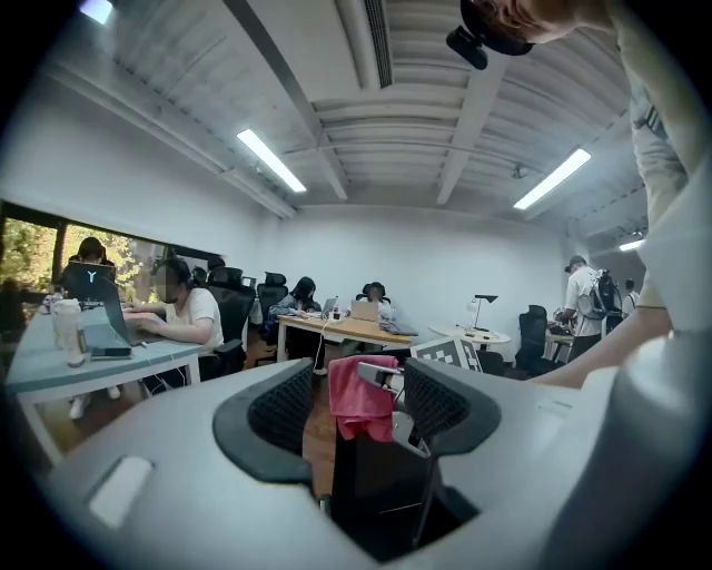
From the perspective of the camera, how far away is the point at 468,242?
240.1cm

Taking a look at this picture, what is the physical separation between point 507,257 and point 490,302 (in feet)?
3.73

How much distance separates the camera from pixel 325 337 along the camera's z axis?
2773 mm

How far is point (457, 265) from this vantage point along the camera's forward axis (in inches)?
95.37

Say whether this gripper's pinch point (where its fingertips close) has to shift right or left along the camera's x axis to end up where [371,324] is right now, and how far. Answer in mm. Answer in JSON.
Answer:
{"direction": "right", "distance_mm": 108}

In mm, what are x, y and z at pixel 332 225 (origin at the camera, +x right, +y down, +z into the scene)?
(-490, -991, 2928)

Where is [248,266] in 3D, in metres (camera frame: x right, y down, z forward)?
(-2.252, -0.275, 3.052)

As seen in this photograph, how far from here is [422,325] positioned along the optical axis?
2.48 m

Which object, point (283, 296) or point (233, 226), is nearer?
point (283, 296)

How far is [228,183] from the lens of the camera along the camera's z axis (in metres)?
2.21

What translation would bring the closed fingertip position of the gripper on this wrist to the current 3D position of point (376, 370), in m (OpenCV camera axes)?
(0.018, 0.083, 0.124)

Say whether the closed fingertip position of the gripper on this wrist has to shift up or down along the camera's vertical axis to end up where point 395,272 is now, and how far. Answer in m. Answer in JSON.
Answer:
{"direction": "up", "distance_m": 0.180}

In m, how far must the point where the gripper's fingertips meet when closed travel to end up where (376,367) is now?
0.15

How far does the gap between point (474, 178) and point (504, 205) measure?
835mm

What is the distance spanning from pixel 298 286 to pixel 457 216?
2.66 metres

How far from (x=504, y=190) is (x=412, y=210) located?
1.60 m

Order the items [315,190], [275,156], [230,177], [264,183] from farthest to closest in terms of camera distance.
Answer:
1. [315,190]
2. [264,183]
3. [230,177]
4. [275,156]

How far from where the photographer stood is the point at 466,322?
2.33 metres

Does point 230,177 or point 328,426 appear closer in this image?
point 328,426

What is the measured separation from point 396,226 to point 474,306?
1.70 metres

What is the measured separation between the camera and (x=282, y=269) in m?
3.08

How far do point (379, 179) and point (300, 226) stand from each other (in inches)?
66.53

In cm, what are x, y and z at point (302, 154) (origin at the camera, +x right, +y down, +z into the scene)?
(-84.4, -186.4, 206.5)

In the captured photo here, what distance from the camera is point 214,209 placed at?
211.1 centimetres

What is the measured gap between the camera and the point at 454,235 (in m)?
2.46

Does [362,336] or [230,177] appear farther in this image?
[230,177]

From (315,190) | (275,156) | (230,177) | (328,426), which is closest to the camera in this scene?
(328,426)
